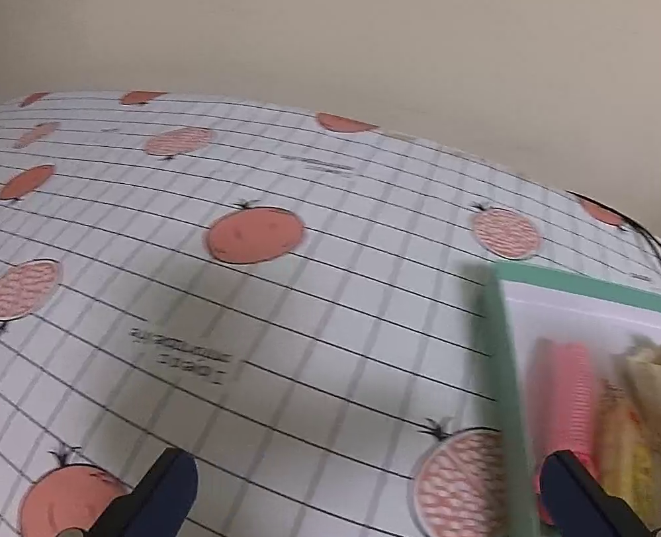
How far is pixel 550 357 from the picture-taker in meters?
0.198

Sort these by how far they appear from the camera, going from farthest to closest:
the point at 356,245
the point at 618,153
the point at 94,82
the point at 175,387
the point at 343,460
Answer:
the point at 94,82 → the point at 618,153 → the point at 356,245 → the point at 175,387 → the point at 343,460

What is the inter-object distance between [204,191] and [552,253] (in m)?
0.288

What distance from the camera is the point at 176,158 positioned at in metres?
0.358

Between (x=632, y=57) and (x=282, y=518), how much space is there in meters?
0.502

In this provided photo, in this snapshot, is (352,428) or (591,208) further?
(591,208)

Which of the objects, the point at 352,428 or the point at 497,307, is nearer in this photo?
the point at 352,428

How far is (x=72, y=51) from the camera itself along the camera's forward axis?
532 millimetres

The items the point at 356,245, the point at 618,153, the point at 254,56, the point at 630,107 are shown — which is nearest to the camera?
the point at 356,245

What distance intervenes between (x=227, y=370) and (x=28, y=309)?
0.160 meters

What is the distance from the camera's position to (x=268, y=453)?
6.85 inches

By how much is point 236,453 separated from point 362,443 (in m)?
0.061

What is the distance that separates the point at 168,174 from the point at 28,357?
0.197m

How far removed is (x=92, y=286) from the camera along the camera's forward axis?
0.791ft

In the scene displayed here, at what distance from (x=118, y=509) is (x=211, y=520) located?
0.325 ft

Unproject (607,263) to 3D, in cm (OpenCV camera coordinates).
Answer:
(24.5, -1.4, 30.3)

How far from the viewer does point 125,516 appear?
0.066 m

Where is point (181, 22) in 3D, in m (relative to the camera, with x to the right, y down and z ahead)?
(-0.208, -0.348, 0.461)

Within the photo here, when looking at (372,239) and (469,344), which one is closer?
(469,344)

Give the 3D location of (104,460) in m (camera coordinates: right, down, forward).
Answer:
(-0.114, 0.088, 0.161)

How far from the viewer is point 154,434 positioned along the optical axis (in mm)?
175

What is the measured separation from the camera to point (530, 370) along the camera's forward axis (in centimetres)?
21.3

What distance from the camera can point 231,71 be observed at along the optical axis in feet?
1.538
